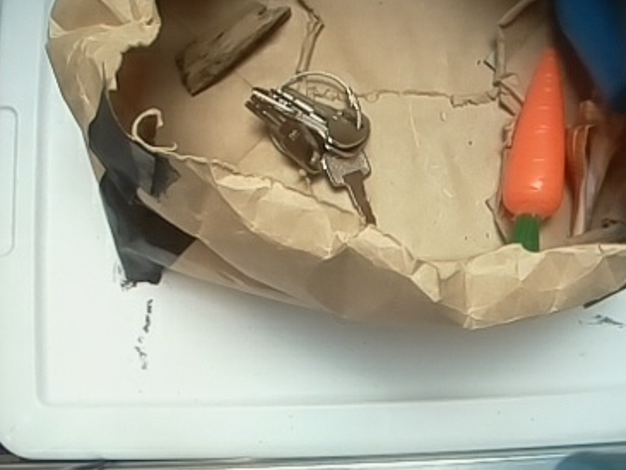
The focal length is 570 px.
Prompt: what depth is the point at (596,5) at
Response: 272 mm

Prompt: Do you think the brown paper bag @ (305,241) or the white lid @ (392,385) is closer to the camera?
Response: the brown paper bag

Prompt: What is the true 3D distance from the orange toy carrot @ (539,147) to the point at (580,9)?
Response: 69 mm

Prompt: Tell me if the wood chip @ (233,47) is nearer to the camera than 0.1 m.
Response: nope

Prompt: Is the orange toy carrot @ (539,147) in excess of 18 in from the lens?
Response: nope

